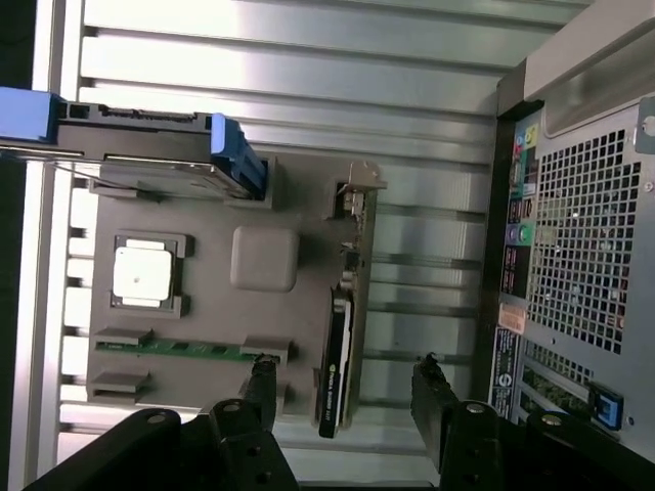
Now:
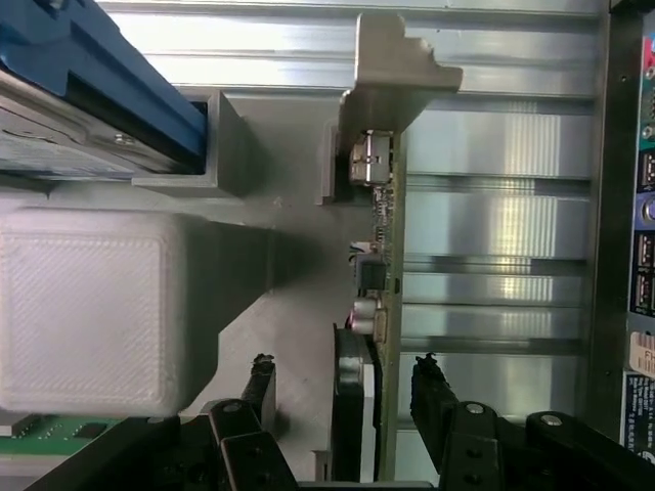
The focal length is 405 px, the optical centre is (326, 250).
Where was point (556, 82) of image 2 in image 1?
[467, 153]
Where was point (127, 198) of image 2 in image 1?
[207, 208]
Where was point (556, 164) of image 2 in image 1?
[467, 202]
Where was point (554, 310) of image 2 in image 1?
[461, 290]
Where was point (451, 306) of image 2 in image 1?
[400, 285]
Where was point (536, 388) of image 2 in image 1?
[449, 337]
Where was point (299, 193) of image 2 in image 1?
[312, 211]
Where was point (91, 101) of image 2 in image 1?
[241, 179]
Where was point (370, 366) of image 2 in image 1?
[349, 303]
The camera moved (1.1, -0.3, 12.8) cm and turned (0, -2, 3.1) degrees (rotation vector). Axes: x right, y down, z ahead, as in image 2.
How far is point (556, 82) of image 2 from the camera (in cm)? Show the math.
Same point in image 1: (467, 153)
Lens distortion: small
Without the rotation = (467, 153) rotated by (0, 2, -3.1) degrees = (477, 144)
Disparity in x = 477 − 556 = -79 px
Pixels from centre = 477 − 326 = 151 px
Depth = (focal length × move right − pixels from centre × move ahead) ÷ disparity = (405 × 1.1 − 151 × 12.8) ÷ (-79) = (445.5 − 1932.8) ÷ (-79) = -1487.3 ÷ (-79) = 18.8 cm
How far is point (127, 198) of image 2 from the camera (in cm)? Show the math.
Same point in image 1: (207, 208)
Lens distortion: small
Without the rotation = (207, 208) rotated by (0, 2, -3.1) degrees = (220, 214)
Disparity in x = 220 − 127 = 93 px
Pixels from centre = 220 − 326 = -106 px
Depth = (focal length × move right − pixels from centre × move ahead) ÷ disparity = (405 × 1.1 − (-106) × 12.8) ÷ 93 = (445.5 − (-1356.8)) ÷ 93 = 1802.3 ÷ 93 = 19.4 cm
